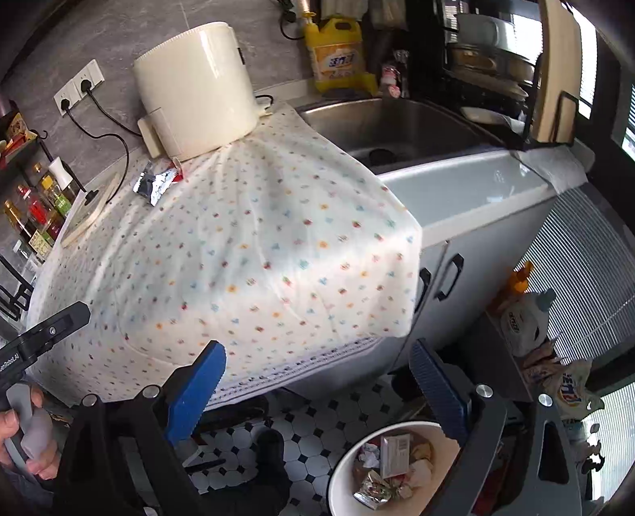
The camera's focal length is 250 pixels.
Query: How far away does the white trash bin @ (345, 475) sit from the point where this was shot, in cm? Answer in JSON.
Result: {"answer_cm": 29.7}
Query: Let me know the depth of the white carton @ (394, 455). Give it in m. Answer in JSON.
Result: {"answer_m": 0.385}
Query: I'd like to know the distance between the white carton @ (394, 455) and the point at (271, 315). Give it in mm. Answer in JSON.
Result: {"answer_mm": 451}
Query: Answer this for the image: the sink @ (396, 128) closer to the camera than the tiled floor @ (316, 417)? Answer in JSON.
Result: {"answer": true}
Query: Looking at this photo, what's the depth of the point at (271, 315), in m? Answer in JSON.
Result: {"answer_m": 0.224}
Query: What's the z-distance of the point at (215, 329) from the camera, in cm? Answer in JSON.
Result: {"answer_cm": 21.5}
